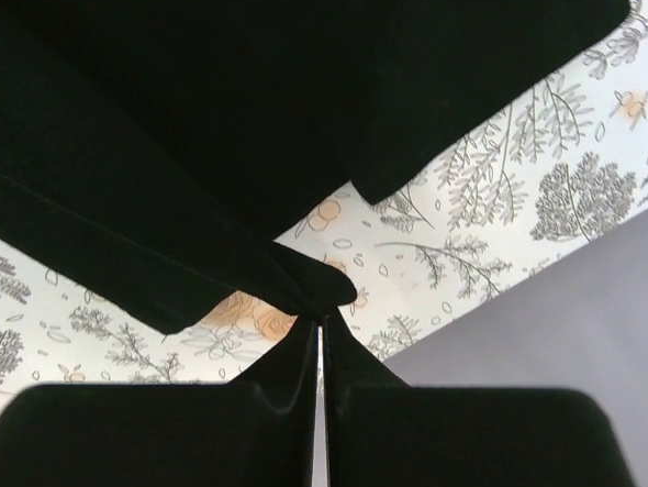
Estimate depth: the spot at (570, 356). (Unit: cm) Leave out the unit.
24.3
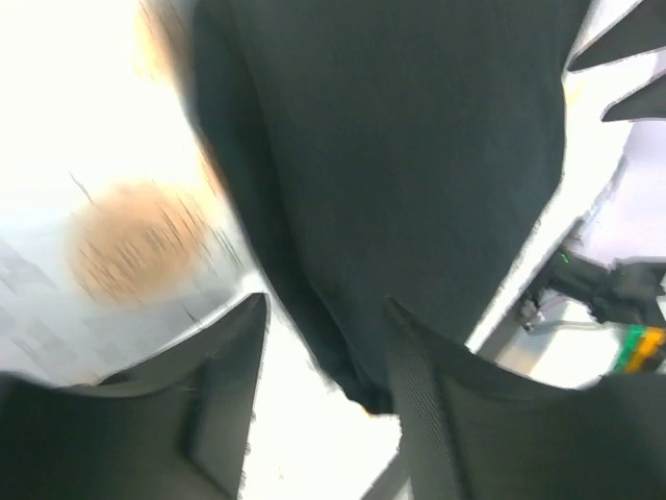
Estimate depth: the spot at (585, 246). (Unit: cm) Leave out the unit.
70.1
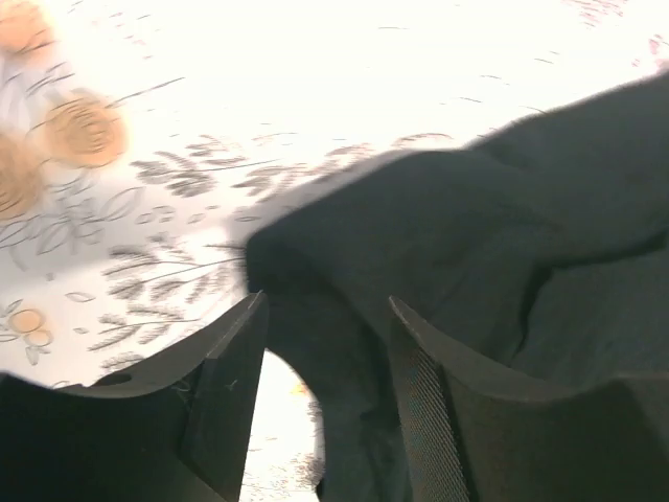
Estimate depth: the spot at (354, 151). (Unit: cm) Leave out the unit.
20.2
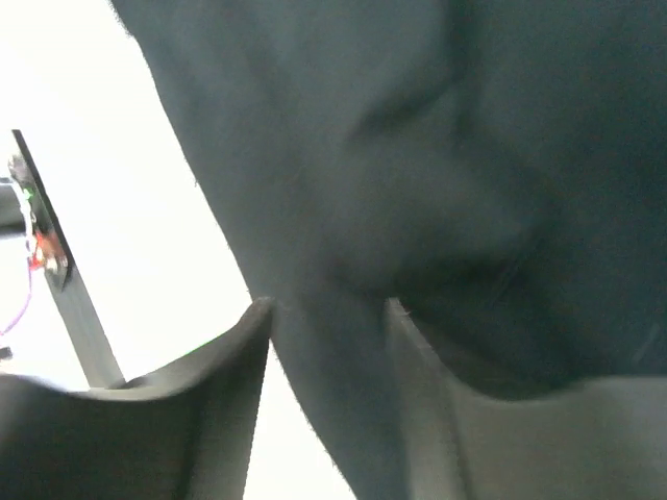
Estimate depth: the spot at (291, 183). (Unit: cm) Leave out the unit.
17.2
